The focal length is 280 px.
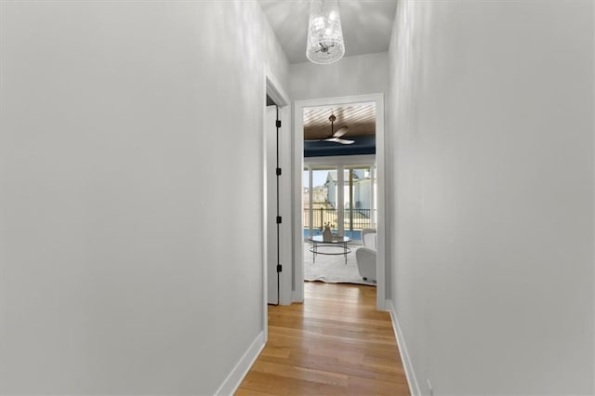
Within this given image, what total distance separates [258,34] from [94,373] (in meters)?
2.44

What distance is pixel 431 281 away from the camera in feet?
4.41

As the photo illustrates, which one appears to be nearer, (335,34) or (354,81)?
(335,34)

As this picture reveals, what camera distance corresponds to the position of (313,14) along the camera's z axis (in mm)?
2199

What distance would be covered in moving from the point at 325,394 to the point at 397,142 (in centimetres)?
210

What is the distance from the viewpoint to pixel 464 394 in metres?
0.93

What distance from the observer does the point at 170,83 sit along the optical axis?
4.09 feet

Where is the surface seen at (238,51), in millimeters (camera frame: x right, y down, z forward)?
(-406, -1006, 1942)

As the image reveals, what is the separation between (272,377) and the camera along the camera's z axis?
1949 millimetres

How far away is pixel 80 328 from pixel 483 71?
1383 millimetres

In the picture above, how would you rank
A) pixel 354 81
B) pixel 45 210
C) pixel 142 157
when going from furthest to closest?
pixel 354 81, pixel 142 157, pixel 45 210

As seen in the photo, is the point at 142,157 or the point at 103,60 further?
the point at 142,157

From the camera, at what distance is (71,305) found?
0.81m

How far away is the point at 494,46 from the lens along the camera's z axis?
0.73 m

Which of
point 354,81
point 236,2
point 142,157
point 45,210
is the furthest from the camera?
point 354,81

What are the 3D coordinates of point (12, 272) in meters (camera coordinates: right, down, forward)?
(-0.69, 0.18, 0.68)

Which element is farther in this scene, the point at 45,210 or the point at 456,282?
the point at 456,282

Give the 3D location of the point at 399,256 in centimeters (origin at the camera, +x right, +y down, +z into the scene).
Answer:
(91, 52, 254)

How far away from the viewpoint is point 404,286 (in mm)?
2189

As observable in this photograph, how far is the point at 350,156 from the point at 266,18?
234 inches

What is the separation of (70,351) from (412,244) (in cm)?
176

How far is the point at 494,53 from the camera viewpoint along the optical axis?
2.40 ft

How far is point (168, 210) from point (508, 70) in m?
1.26
